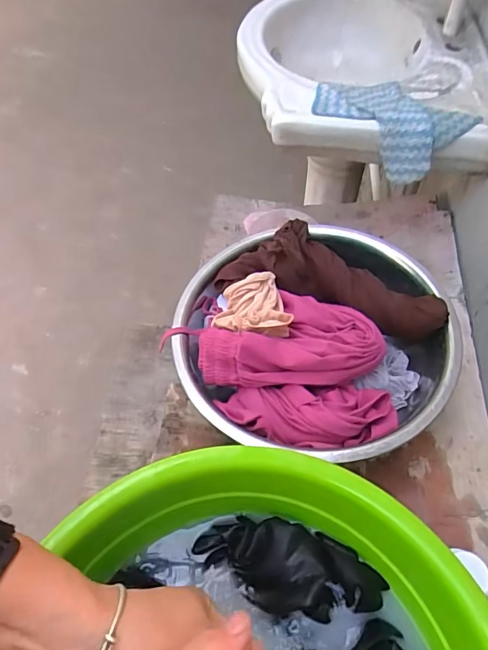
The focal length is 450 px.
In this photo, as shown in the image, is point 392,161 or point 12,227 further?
point 12,227

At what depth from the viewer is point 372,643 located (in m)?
0.405

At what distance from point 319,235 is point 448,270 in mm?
224

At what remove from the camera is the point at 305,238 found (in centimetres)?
62.5

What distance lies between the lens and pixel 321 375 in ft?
1.789

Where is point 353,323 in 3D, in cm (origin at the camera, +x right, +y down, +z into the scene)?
(13.8, -0.2, 56.8)

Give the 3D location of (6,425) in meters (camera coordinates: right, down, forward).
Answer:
(-0.625, 0.267, 1.186)

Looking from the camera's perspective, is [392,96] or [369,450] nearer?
[369,450]

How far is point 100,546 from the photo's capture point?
397mm

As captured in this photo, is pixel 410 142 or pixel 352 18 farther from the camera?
pixel 352 18

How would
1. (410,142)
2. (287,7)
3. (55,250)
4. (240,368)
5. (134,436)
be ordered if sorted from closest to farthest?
(240,368) < (410,142) < (134,436) < (287,7) < (55,250)

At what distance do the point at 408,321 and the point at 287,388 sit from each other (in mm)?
183

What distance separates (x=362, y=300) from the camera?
0.607 meters

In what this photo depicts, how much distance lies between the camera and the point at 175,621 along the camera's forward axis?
0.913ft

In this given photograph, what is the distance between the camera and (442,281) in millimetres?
723

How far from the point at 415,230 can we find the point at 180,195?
50.93 inches

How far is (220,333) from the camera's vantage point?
55.0 centimetres

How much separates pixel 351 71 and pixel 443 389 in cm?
77.7

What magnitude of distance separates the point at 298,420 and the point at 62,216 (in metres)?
1.546

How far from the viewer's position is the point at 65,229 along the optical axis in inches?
66.94

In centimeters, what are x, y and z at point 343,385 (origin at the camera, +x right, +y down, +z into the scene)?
(12.6, 7.8, 57.3)

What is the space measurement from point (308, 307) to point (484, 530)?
336 millimetres

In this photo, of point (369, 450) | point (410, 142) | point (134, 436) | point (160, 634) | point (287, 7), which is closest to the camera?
point (160, 634)
